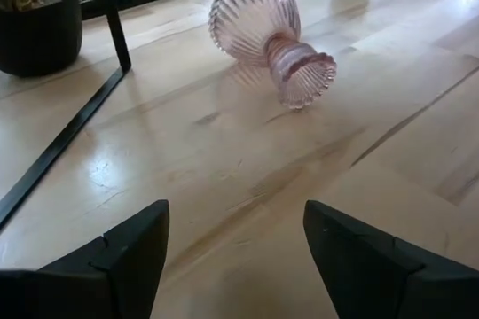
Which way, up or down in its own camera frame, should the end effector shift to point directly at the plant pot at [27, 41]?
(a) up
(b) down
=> (a)
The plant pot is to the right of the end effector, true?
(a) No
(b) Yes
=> (a)
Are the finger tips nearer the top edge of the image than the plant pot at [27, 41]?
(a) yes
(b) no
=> (b)
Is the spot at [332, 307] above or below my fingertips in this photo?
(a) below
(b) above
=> (a)
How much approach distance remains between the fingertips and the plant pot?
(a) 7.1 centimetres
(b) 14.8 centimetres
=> (b)
